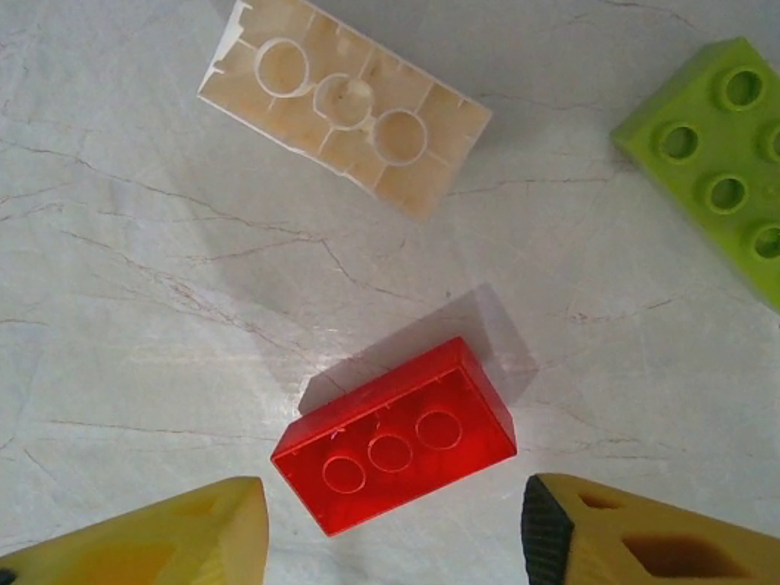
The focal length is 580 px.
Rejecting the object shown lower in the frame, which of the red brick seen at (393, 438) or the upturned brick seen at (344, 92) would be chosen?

the upturned brick

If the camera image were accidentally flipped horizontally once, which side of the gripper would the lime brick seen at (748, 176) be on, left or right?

left

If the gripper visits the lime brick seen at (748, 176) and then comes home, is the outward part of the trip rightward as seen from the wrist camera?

yes

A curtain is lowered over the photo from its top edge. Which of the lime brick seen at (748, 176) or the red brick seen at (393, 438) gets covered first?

the lime brick

